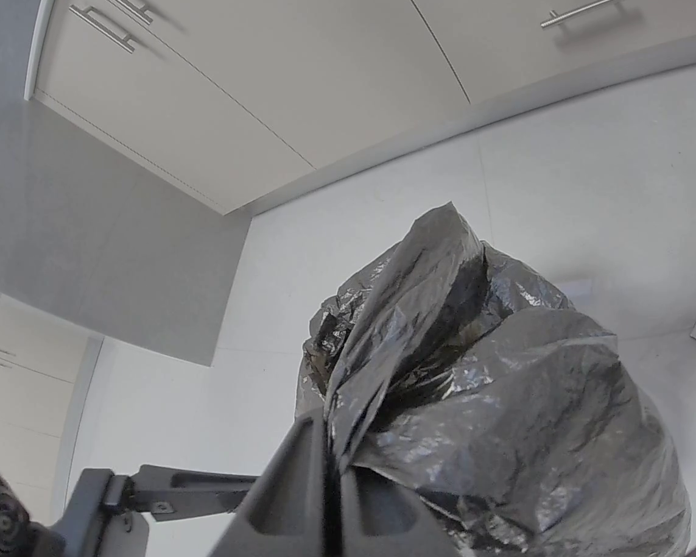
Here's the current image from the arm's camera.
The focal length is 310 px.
Input: Which has the larger distance to the camera, the point at (196, 148) or the point at (184, 86)? Reply in plain English.
Output: The point at (196, 148), it's more distant.
Input: What distance is there between the point at (196, 148) and the point at (184, 86)? Reply in plain English.
Output: It's about 17.7 centimetres.
Input: Estimate the camera's range to the point at (250, 81). Reply in plain English.
Output: Depth: 47.7 centimetres.
Input: Report the depth value at the point at (352, 57). Reply in plain English.
Output: I'd estimate 42.6 centimetres.
Input: the point at (511, 230) further from lens than the point at (120, 241)
(Y/N)
Output: N
